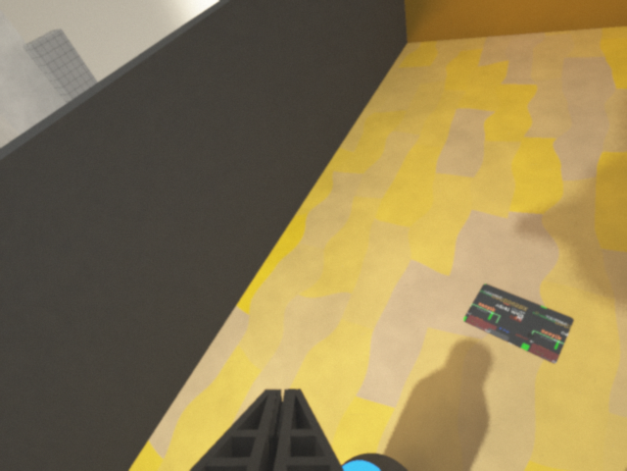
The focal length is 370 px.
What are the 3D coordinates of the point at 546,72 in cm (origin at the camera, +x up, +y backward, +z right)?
(28.7, -65.0, 41.0)

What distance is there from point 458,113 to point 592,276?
1.175 feet

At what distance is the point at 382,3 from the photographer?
2.333 ft

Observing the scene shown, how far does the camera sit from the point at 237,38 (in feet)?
1.30

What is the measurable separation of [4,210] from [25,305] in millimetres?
69

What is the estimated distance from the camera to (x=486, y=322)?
1.226 ft

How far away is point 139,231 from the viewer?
33.0cm

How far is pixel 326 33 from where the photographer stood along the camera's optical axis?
1.809 ft

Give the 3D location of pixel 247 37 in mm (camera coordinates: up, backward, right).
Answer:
(218, -408, -73)

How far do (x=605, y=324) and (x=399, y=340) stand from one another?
0.19 m

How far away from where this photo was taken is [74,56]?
188.8cm

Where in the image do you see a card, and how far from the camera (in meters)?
[519, 322], 0.365 meters

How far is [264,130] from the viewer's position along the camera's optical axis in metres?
0.46

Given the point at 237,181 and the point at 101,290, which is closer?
the point at 101,290

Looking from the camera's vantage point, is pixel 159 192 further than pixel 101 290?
Yes

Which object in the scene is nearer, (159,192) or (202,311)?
(159,192)

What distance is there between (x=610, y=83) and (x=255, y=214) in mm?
594

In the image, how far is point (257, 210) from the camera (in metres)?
0.47
